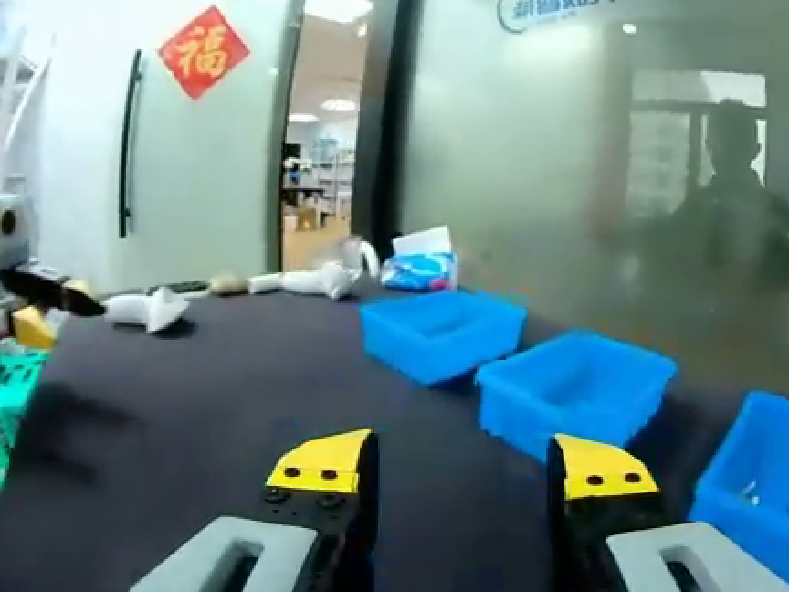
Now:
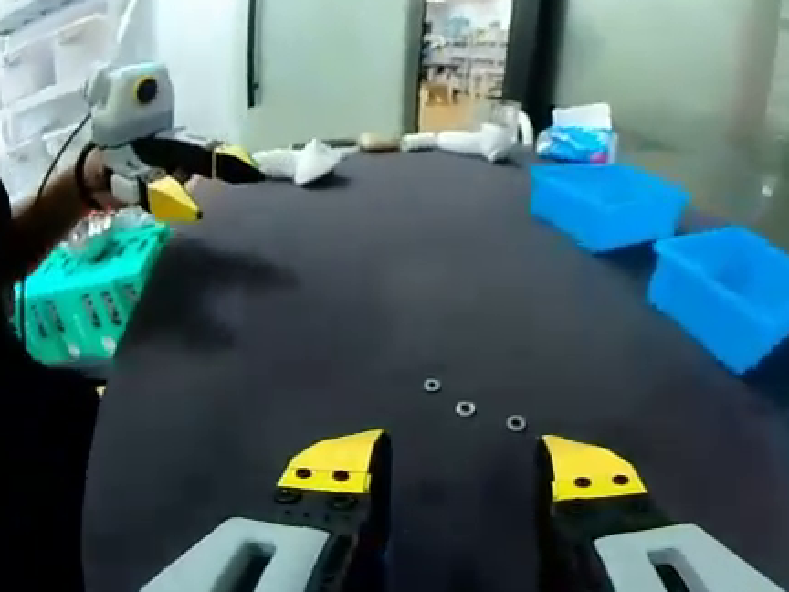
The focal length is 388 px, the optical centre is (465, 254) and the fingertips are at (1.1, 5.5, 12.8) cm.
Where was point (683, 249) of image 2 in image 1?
[510, 373]
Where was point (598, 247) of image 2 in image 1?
[432, 379]
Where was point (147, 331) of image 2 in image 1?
[30, 463]
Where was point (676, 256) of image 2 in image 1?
[500, 384]
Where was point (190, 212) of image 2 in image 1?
[51, 341]
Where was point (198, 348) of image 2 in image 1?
[74, 485]
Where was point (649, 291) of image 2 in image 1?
[480, 420]
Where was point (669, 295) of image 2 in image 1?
[500, 422]
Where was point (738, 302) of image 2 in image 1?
[577, 412]
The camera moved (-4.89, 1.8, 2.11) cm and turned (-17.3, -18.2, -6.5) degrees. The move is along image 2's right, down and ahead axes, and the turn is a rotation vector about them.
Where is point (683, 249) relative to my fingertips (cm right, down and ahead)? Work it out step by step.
Match in image 1: (510, 373)
Lens distortion: too large to triangulate
Estimated depth: about 29.2 cm
Right of the camera: about 18.5 cm
Down from the camera: about -0.5 cm
Offset = (right, down, depth) - fingertips = (18.5, -0.5, 29.2) - (1.1, 5.5, 12.8) = (17.4, -6.0, 16.4) cm
Between the fingers? no
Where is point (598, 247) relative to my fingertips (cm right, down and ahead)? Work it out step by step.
Match in image 1: (432, 379)
Lens distortion: too large to triangulate
Estimated depth: about 36.0 cm
Right of the camera: about 12.8 cm
Down from the camera: about -0.7 cm
Offset = (right, down, depth) - fingertips = (12.8, -0.7, 36.0) - (1.1, 5.5, 12.8) = (11.7, -6.2, 23.2) cm
Between the fingers? no
